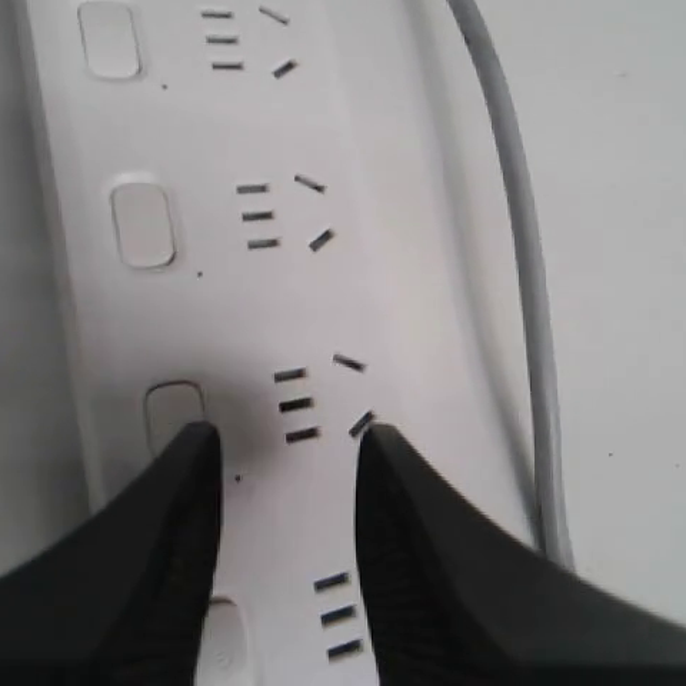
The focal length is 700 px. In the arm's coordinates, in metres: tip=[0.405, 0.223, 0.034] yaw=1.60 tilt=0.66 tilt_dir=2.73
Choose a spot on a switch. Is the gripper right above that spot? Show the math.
Switch: at (167, 406)
Going straight down, the gripper lands at: (250, 505)
Gap right in the picture ≈ -0.017 m
Gap up in the picture ≈ 0.019 m
Picture right, in the arm's axes = (cos(yaw), sin(yaw)) = (cos(1.60), sin(1.60)) = (-0.029, 1.000)
Picture up, in the arm's axes = (-sin(yaw), cos(yaw)) = (-1.000, -0.029)
Move = gap right · picture right + gap up · picture up = -0.017 · (-0.029, 1.000) + 0.019 · (-1.000, -0.029) = (-0.019, -0.018) m
Goal = tip + move = (0.405, 0.223) + (-0.019, -0.018) = (0.386, 0.205) m
Length of the move = √((-0.019)² + (-0.018)²) = 0.026 m
Lined up (within 0.02 m)? 0.026 ≥ 0.02, so no
